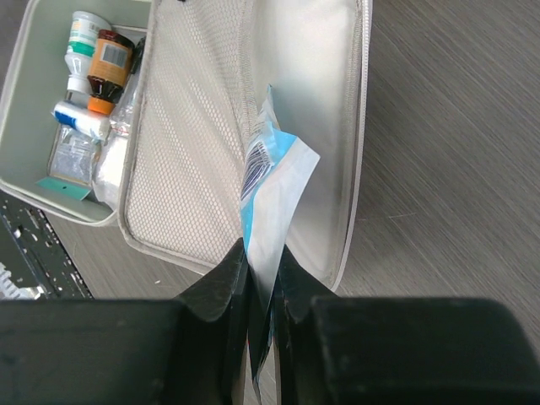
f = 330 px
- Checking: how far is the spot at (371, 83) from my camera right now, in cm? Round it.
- 38 centimetres
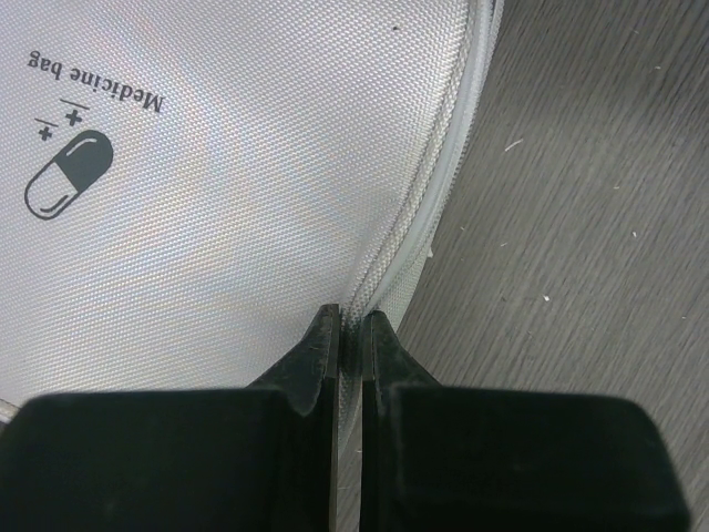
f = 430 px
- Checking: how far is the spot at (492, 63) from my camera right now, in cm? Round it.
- 21 centimetres
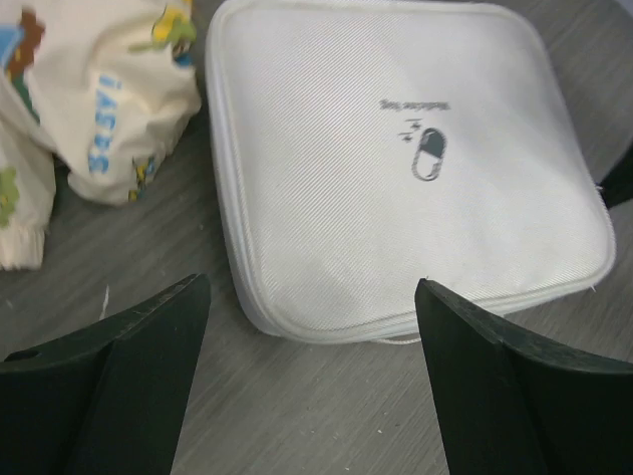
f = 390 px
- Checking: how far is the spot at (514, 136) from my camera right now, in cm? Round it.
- 27 centimetres
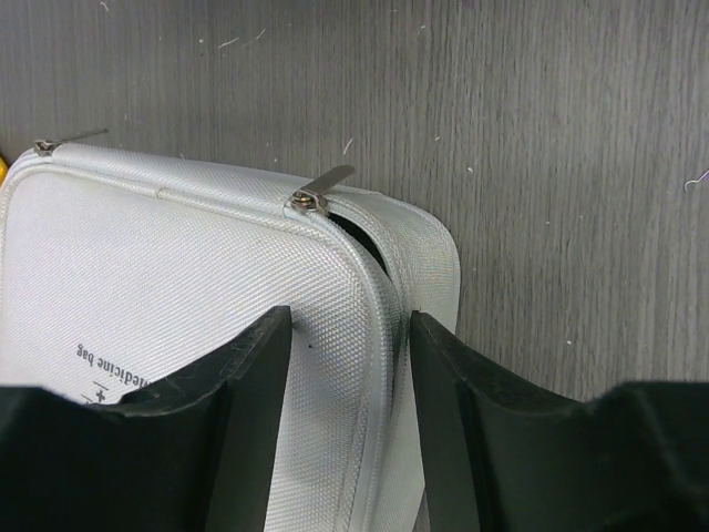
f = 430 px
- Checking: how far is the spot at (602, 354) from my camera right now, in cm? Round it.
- 19 centimetres
